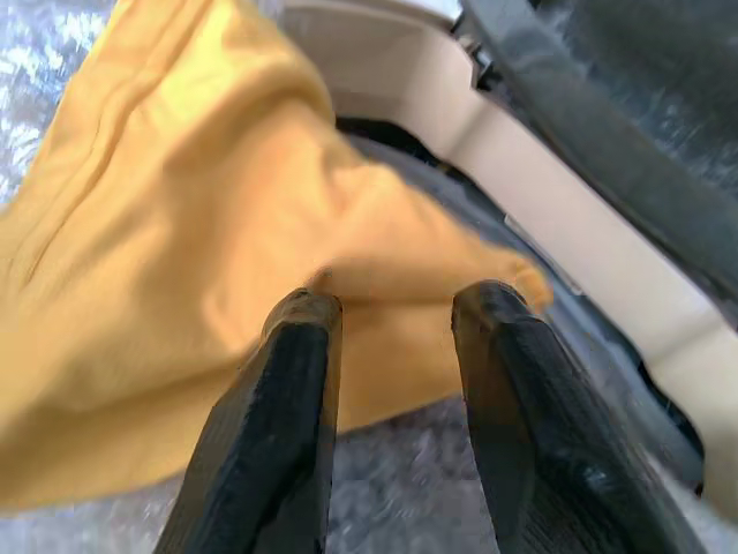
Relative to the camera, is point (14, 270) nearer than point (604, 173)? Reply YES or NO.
YES
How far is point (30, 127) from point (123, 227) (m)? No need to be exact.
0.05
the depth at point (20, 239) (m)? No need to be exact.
0.11
